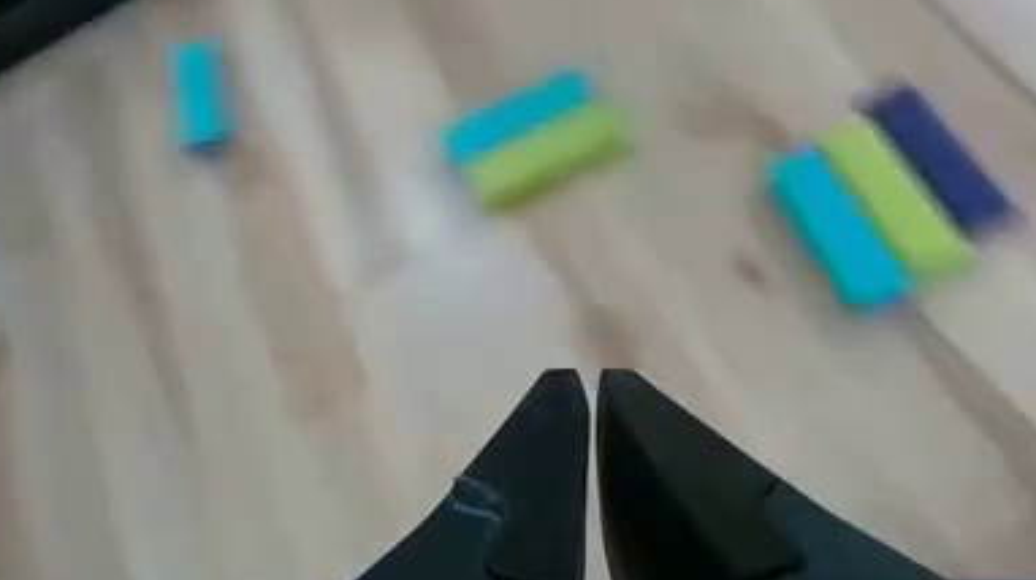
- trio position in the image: (885, 204)
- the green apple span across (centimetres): Green apple not found.
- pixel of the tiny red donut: No tiny red donut in view.
